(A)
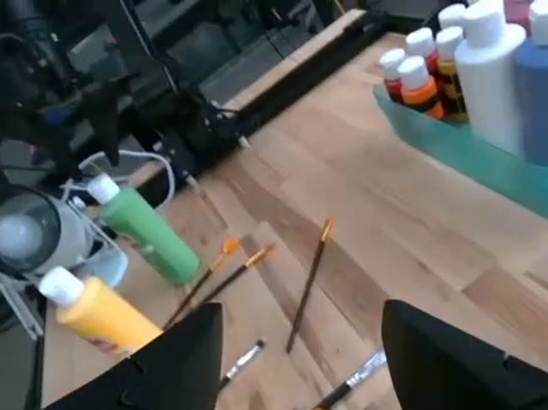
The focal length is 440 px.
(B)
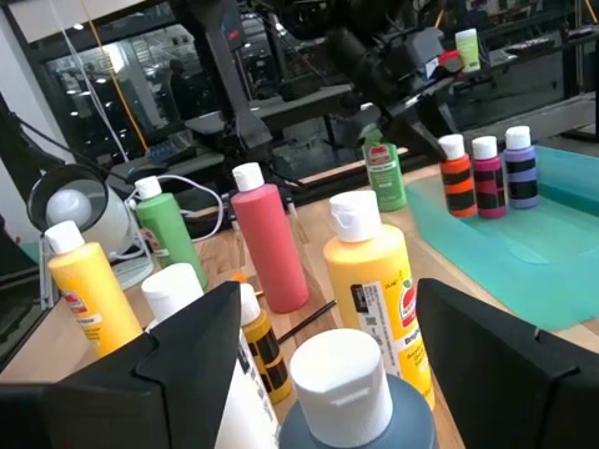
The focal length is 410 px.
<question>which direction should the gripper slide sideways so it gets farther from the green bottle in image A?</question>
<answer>right</answer>
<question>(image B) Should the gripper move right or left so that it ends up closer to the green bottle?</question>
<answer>left</answer>
